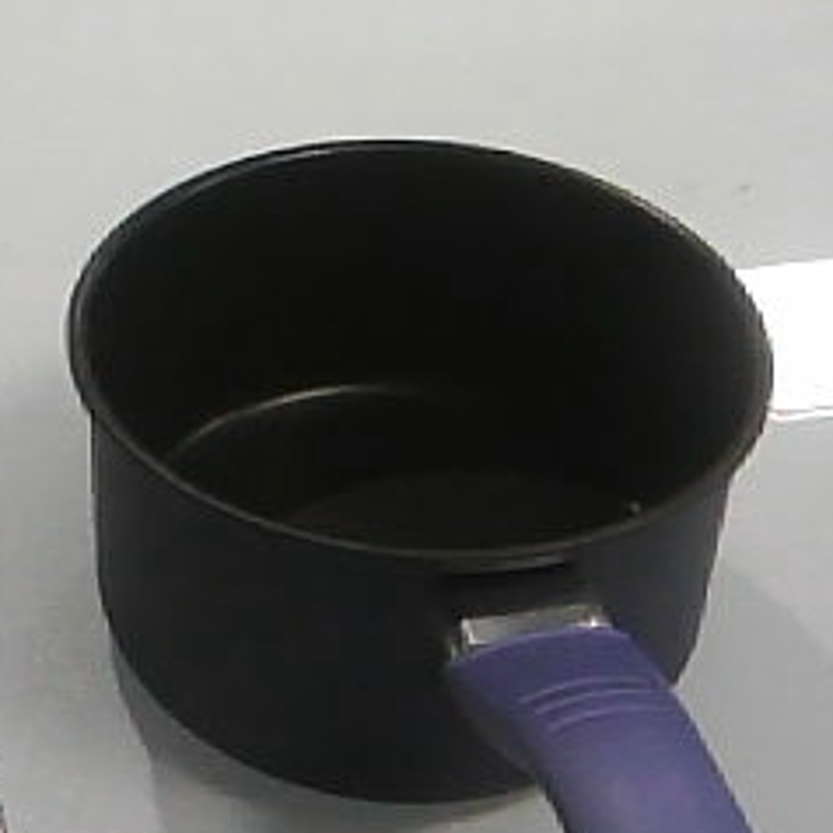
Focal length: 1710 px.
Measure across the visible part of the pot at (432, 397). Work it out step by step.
True size ≈ 13.6 cm
Edge pixels: (138, 676), (706, 594)
Apparent size = √((706 − 138)² + (676 − 594)²) = 574 px
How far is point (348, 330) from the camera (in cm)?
50.9
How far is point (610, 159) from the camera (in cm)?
66.3
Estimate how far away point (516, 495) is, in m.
0.485
